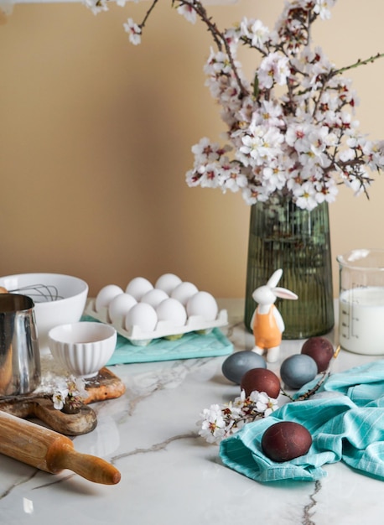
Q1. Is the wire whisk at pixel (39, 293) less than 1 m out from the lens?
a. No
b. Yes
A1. a. No

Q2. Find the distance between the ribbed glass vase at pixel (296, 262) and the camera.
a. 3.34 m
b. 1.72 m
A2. b. 1.72 m

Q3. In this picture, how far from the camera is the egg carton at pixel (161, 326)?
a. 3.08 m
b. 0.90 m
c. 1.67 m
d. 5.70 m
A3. c. 1.67 m

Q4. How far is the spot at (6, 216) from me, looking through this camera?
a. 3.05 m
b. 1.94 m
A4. b. 1.94 m

